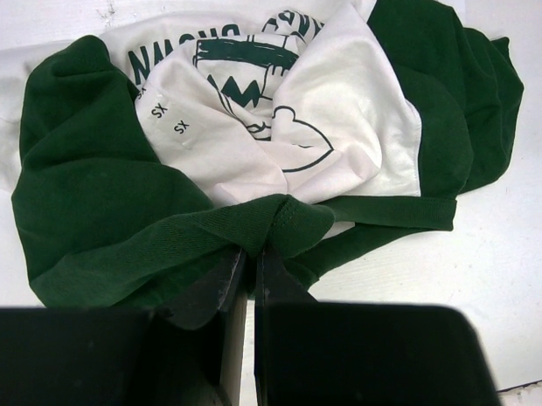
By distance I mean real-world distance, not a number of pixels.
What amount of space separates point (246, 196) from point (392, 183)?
117 mm

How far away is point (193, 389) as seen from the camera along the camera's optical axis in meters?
0.06

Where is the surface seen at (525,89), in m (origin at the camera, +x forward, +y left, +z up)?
(0.347, -0.256, 0.114)

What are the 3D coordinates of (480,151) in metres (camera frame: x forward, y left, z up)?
(0.316, -0.193, 0.047)

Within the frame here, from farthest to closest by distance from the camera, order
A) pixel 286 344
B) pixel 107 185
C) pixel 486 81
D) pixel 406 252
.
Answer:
pixel 406 252 > pixel 486 81 > pixel 107 185 > pixel 286 344

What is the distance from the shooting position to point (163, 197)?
0.22 meters

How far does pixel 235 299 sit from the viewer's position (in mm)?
93

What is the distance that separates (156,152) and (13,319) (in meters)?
0.22

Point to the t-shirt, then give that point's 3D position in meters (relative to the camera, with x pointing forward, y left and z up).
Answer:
(276, 144), at (0.250, -0.004, 0.043)

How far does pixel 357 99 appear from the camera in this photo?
0.821ft

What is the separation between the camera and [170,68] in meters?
0.22

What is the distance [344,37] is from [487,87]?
14.6 centimetres

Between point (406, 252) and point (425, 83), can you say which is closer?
point (425, 83)

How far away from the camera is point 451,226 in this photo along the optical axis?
0.28 meters

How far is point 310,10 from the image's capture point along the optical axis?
0.994 feet

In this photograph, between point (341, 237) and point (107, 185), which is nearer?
point (107, 185)

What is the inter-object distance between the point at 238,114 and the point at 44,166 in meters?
0.13

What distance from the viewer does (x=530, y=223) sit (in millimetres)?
360
